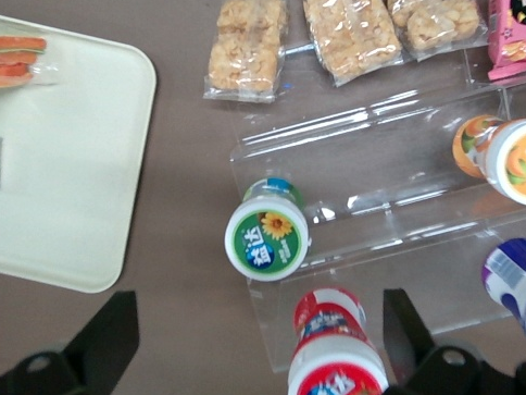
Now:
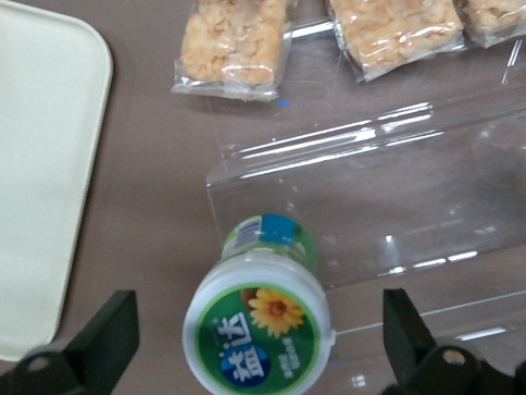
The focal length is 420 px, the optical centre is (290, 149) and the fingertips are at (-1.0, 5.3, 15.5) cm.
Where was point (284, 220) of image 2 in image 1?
[281, 181]
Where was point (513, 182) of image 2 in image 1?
[433, 153]
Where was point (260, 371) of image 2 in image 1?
[268, 259]
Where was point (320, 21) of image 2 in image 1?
[304, 43]
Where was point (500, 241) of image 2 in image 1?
[425, 192]
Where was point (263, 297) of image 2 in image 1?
[269, 217]
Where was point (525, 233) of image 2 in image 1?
[441, 186]
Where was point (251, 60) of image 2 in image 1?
[257, 75]
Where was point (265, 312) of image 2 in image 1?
[270, 226]
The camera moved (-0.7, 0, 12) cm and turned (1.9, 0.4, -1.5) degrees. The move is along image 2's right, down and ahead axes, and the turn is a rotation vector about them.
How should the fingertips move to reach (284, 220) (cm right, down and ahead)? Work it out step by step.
Match in image 1: (281, 181)
Lens distortion: small
Corrected for the turn = (281, 181) rotated by (-1.9, -0.4, 1.5) degrees = (277, 195)
Disparity in y = 195 − 220 = -25 px
Pixels from centre = 195 − 149 = 46 px
Depth = (focal length × move down − pixels from centre × move ahead) ÷ disparity = (420 × 0 − 46 × 12) ÷ (-25) = (0 − 552) ÷ (-25) = -552 ÷ (-25) = 22.1 cm
Right of the camera = (x − centre x) × depth ÷ focal length = (284 − 290) × 22.1 ÷ 420 = -0.3 cm
Down from the camera = (y − centre y) × depth ÷ focal length = (220 − 149) × 22.1 ÷ 420 = 3.7 cm
Offset = (right, down, depth) − fingertips = (-0.3, 3.7, 22.1) − (-1.0, 5.3, 15.5) = (0.7, -1.6, 6.6) cm
If I closed now, would that point be between the fingertips? no
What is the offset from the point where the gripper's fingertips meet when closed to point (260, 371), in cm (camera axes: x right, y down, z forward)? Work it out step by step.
Match in image 1: (268, 259)
Lens distortion: small
Corrected for the turn = (268, 259) rotated by (-1.9, -0.4, 1.5) degrees = (262, 273)
Disparity in y = 273 − 371 = -98 px
Pixels from centre = 273 − 149 = 124 px
Depth = (focal length × move down − pixels from centre × move ahead) ÷ disparity = (420 × 0 − 124 × 12) ÷ (-98) = (0 − 1488) ÷ (-98) = -1488 ÷ (-98) = 15.2 cm
Right of the camera = (x − centre x) × depth ÷ focal length = (260 − 290) × 15.2 ÷ 420 = -1.1 cm
Down from the camera = (y − centre y) × depth ÷ focal length = (371 − 149) × 15.2 ÷ 420 = 8.0 cm
Offset = (right, down, depth) − fingertips = (-1.1, 8.0, 15.2) − (-1.0, 5.3, 15.5) = (-0.1, 2.7, -0.3) cm
If I closed now, would that point be between the fingertips? no
